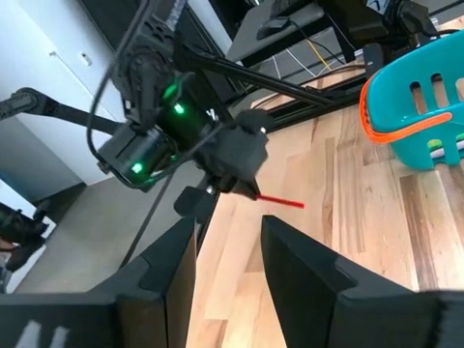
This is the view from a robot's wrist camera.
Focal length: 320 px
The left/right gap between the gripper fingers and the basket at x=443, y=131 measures 26 cm right.
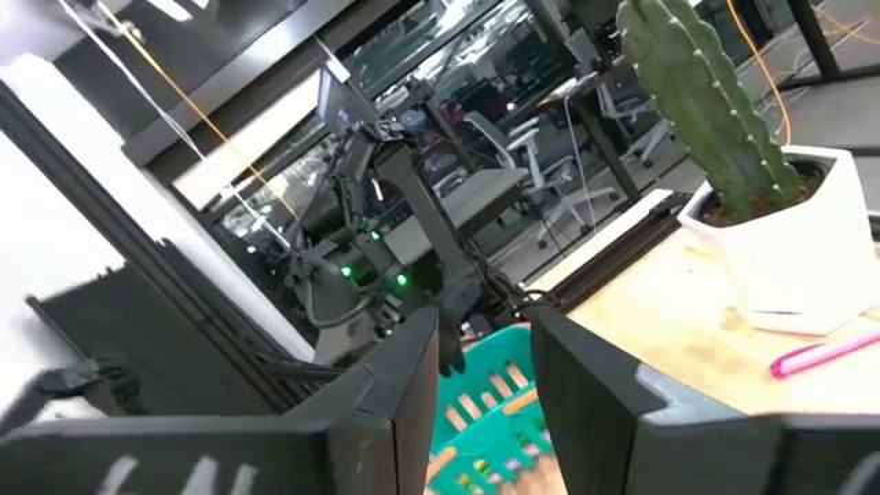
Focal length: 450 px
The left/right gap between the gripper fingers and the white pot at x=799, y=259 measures 30 cm right.
